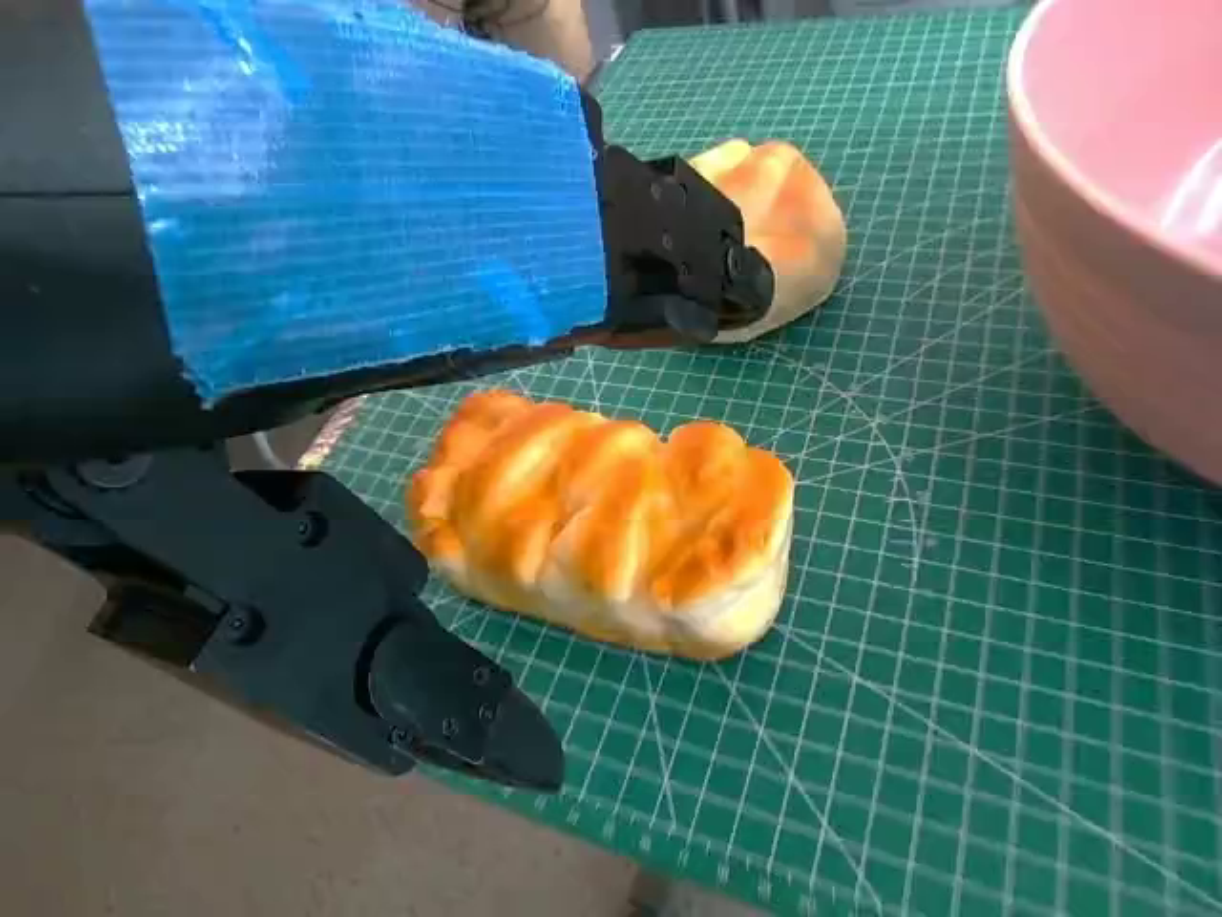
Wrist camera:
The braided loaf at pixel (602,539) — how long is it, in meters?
0.109 meters, roughly.

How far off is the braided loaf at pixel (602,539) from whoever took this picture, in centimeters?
Approximately 18.8 centimeters.

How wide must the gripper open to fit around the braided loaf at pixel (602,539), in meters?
0.059 meters

